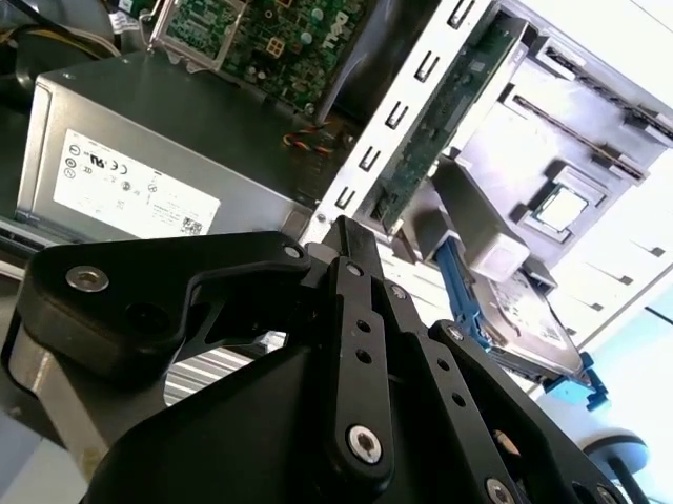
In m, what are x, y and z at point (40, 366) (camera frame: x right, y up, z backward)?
(-0.049, -0.019, -0.068)

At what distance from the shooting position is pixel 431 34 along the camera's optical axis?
0.16 metres

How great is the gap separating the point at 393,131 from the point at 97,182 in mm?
150

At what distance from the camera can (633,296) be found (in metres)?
0.44

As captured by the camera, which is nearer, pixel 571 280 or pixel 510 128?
pixel 510 128

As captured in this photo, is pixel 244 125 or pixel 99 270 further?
pixel 244 125

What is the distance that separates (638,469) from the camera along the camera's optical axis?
1999 mm

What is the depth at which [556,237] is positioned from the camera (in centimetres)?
38.4

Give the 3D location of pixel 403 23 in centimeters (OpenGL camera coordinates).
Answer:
(2.8, 9.5, -17.2)

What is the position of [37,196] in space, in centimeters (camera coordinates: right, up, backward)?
(-15.6, 2.8, -21.4)

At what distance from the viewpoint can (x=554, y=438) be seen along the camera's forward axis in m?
0.09

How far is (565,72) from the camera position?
300 mm

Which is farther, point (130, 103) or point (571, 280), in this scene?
point (571, 280)

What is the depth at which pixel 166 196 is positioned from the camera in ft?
0.70

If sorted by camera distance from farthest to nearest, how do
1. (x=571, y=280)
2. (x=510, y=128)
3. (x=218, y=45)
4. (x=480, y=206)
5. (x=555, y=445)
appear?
(x=571, y=280), (x=510, y=128), (x=218, y=45), (x=480, y=206), (x=555, y=445)

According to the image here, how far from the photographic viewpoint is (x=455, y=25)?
158 mm

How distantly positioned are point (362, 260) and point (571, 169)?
11.50 inches

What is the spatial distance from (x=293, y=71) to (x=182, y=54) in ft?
0.26

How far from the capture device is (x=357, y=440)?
0.06m

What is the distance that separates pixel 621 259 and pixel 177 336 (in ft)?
1.54

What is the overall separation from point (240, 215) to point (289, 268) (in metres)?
0.12

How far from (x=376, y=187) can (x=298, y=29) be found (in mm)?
133

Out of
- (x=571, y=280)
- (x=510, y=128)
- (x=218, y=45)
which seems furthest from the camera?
(x=571, y=280)
